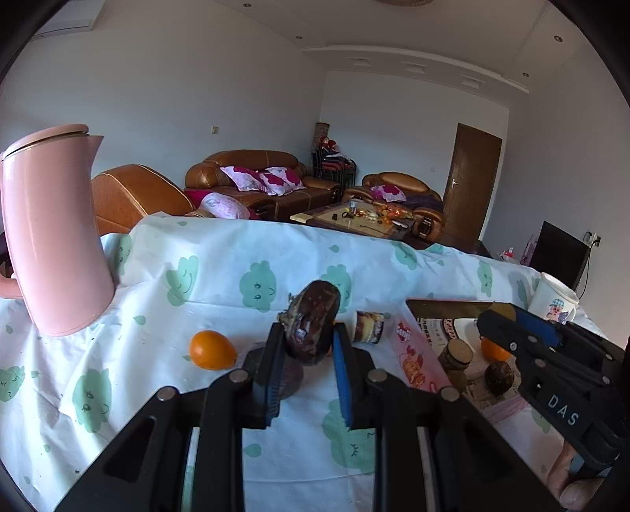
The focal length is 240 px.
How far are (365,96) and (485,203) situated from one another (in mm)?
2972

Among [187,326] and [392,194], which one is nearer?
[187,326]

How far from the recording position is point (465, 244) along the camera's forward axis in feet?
11.771

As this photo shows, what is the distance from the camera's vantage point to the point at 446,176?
3557mm

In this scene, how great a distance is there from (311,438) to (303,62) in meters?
4.626

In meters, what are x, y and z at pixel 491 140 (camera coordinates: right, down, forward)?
(3.282, -2.302, 2.901)

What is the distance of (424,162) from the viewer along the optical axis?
3626mm

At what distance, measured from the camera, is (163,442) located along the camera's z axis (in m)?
0.042

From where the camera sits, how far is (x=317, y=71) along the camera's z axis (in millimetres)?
3393

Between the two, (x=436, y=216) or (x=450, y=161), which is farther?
(x=450, y=161)

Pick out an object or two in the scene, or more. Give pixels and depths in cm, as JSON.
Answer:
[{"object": "dark purple wrinkled fruit", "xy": [312, 327], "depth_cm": 10.4}, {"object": "small cup", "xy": [368, 327], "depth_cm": 22.8}]

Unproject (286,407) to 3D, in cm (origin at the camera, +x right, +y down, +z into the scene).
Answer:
(-1.7, 10.7, 16.5)

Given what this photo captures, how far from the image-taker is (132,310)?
0.194 metres

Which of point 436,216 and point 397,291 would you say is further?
point 436,216

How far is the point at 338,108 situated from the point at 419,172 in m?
1.959

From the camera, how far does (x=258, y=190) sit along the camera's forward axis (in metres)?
2.277

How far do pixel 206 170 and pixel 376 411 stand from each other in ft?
8.537

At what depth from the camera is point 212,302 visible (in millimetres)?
258
